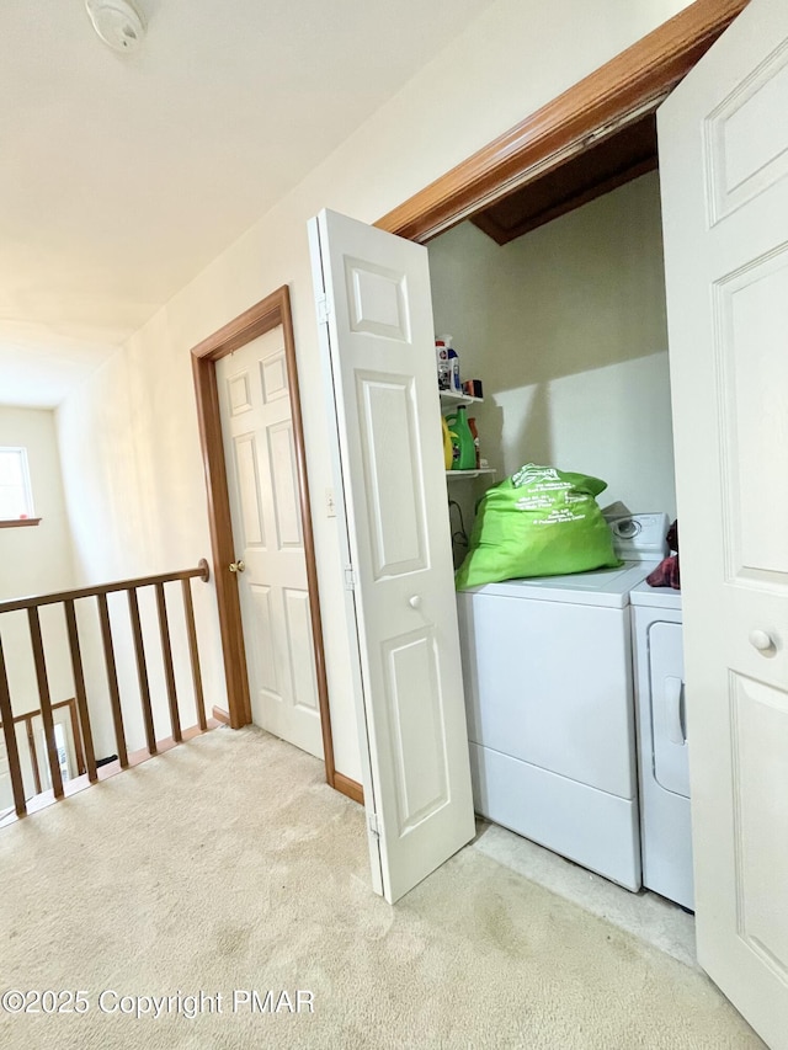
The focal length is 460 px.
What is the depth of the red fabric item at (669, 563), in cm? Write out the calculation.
Edges: (675, 519), (678, 590)
Actual size ≈ 19.8 cm
Size in pixels = √((678 - 675)² + (590 - 519)²) = 71 px
Depth = focal length × actual size / size in pixels = 460 × 19.8 / 71 = 128.3 cm
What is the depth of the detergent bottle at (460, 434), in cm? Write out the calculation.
Edges: (459, 406), (465, 470)
Actual size ≈ 25.7 cm
Size in pixels = √((465 - 459)² + (470 - 406)²) = 64 px
Depth = focal length × actual size / size in pixels = 460 × 25.7 / 64 = 184.7 cm
